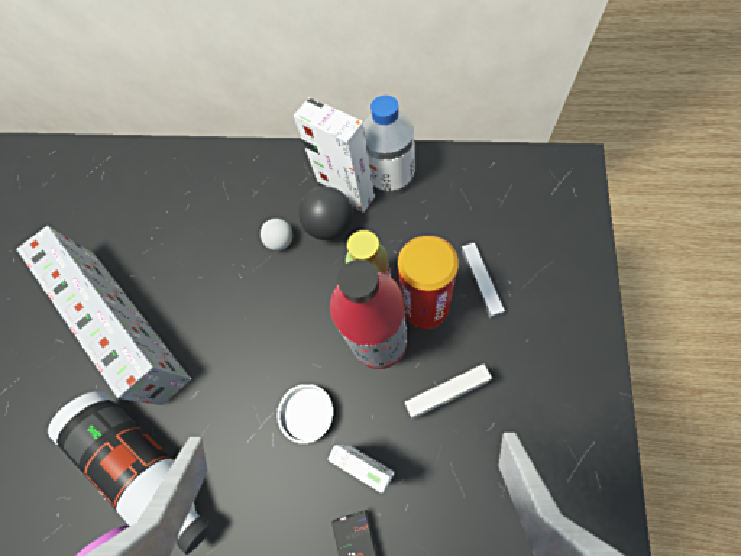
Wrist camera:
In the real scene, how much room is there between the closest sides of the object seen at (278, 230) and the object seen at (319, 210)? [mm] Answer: 16
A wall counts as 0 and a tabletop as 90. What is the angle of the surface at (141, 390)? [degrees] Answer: 0
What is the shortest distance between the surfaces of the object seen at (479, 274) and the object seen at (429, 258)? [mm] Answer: 39
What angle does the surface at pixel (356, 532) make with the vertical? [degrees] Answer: 90
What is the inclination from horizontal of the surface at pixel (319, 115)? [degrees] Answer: 0
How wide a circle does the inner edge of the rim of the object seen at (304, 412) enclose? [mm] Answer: 55
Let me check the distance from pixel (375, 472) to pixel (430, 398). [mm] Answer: 94
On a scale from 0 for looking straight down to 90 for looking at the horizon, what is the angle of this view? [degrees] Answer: 23
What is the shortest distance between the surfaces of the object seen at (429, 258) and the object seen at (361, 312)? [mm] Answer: 9
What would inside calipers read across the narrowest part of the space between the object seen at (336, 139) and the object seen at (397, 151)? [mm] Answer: 6
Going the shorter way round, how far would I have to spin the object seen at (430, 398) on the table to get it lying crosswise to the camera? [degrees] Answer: 24
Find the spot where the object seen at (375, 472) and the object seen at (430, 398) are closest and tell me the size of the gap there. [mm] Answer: 55
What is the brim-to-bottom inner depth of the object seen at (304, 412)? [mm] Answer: 16
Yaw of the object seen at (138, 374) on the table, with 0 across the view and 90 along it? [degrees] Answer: 45
